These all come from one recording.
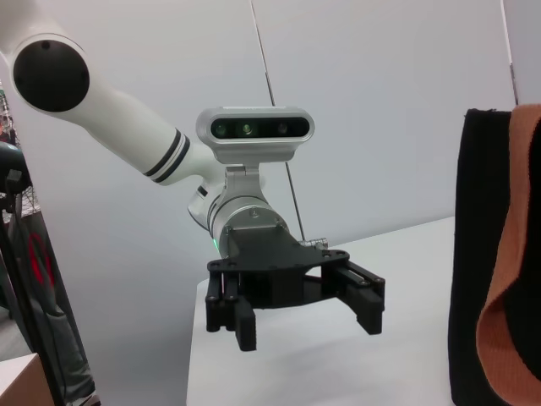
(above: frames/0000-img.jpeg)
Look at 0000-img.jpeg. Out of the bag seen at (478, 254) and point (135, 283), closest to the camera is the bag seen at (478, 254).
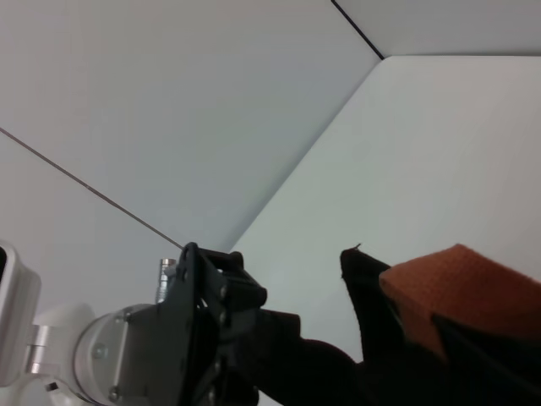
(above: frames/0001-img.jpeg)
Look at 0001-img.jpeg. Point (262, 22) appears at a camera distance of 716 mm.
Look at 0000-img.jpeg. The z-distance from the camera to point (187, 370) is 910 mm.
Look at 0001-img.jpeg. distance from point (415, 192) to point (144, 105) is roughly 375 mm
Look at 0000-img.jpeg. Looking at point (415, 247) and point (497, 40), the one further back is point (497, 40).
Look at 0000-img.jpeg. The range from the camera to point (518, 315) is 279 mm.
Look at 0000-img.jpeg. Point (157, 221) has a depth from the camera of 871 mm.
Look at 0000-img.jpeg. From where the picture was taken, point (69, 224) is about 859 mm away.
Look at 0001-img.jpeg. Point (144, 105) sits 687 mm from the camera.
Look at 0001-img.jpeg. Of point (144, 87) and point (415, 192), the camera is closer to point (415, 192).
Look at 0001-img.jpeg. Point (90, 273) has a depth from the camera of 725 mm.
